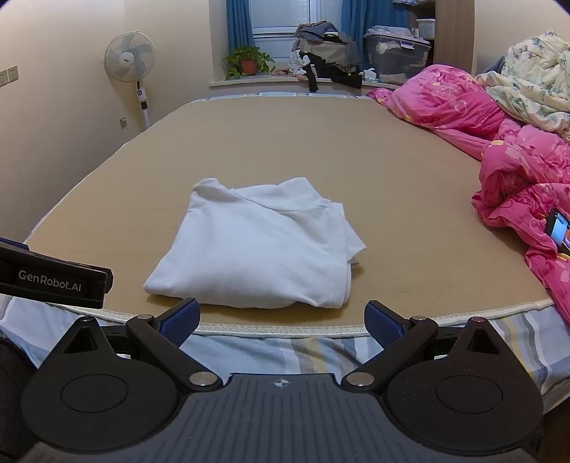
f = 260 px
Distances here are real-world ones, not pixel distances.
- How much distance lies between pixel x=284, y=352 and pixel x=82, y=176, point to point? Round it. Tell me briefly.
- The distance is about 1.9 meters.
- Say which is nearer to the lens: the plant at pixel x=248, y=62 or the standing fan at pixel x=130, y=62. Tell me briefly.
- The standing fan is nearer the lens.
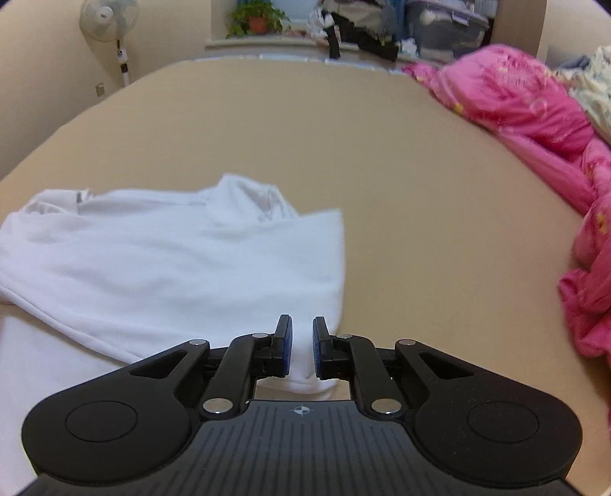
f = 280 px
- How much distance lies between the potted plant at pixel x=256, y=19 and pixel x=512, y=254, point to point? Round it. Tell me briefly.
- The distance is about 2.1 meters.
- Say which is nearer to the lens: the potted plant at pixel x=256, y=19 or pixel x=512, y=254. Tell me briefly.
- Pixel x=512, y=254 is nearer the lens.
